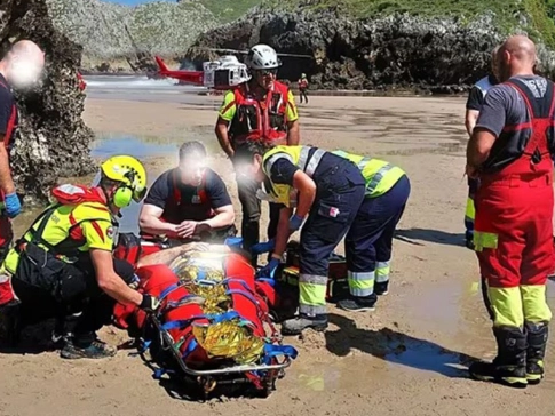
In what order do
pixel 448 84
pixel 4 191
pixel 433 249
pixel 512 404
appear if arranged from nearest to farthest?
pixel 512 404 → pixel 4 191 → pixel 433 249 → pixel 448 84

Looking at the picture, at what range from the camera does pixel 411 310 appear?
240 inches

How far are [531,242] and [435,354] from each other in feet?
3.99

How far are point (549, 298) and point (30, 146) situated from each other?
7.00 m

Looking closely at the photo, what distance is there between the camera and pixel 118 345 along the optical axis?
16.7 feet

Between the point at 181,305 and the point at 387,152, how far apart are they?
11886mm

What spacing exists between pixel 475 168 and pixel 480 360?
1.47 metres

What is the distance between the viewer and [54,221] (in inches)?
186

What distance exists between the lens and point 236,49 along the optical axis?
58710 millimetres

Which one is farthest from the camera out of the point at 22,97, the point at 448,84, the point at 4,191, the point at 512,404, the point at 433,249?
the point at 448,84

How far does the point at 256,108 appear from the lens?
23.0ft

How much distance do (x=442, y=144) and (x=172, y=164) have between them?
7666 mm

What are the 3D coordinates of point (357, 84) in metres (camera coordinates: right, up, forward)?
(5.40, 8.38, 49.68)

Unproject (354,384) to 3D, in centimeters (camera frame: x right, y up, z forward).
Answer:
(47, -109, 458)

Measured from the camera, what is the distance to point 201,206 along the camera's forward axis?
662 cm

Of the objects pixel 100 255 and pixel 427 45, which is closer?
pixel 100 255

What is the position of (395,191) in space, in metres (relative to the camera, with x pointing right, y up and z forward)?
(0.92, 0.13, 5.74)

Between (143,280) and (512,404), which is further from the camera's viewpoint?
(143,280)

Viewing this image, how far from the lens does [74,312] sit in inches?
194

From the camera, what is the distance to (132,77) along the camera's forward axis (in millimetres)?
70895

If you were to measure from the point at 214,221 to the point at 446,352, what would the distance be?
235cm

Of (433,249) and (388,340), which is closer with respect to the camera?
(388,340)

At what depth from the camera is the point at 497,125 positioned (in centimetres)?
420
